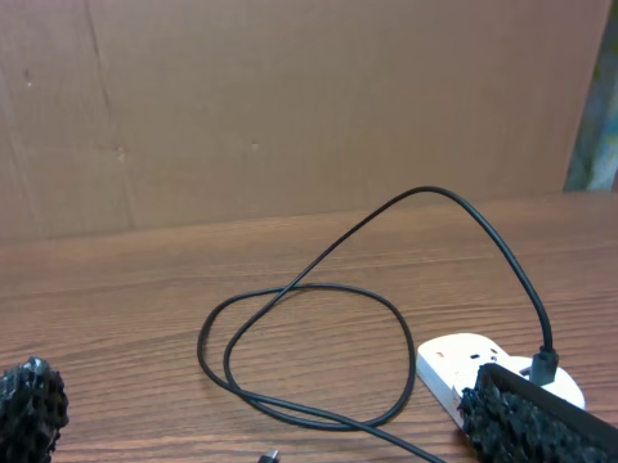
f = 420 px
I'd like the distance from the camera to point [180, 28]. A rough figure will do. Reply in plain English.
Close to 52 cm.
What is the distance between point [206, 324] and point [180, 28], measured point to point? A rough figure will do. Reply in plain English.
It's about 38 cm.
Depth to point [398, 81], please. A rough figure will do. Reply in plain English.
Point [398, 81] sits about 59 cm away.
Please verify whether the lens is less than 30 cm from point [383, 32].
no
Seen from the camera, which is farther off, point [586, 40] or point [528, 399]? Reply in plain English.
That would be point [586, 40].
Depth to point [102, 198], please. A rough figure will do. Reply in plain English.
Somewhere near 60 cm.
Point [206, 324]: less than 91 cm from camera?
yes
